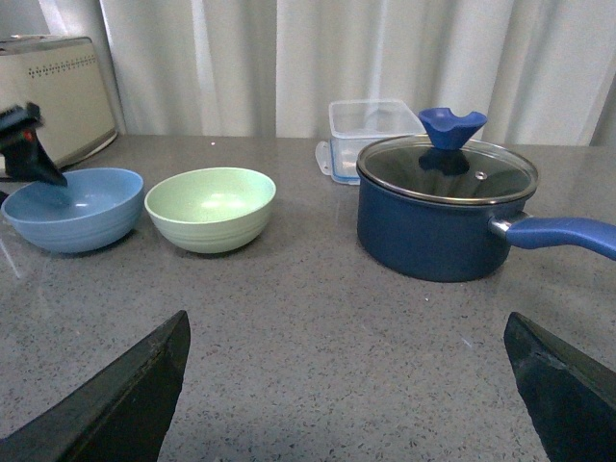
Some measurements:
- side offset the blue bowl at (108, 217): Left 20cm
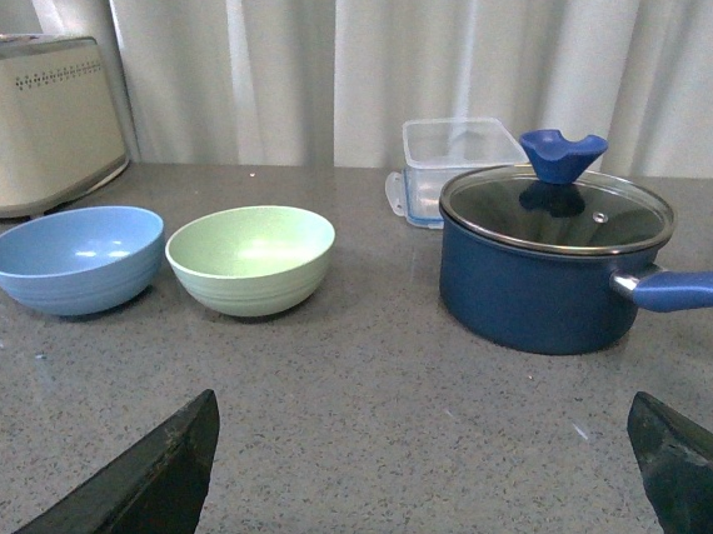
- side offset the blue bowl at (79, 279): Left 22cm
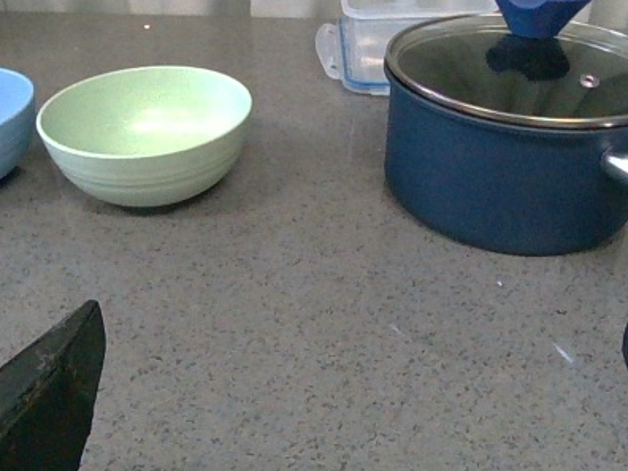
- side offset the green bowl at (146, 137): Left 12cm
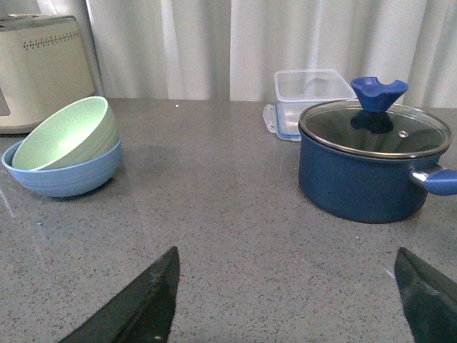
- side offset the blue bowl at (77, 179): Left 21cm
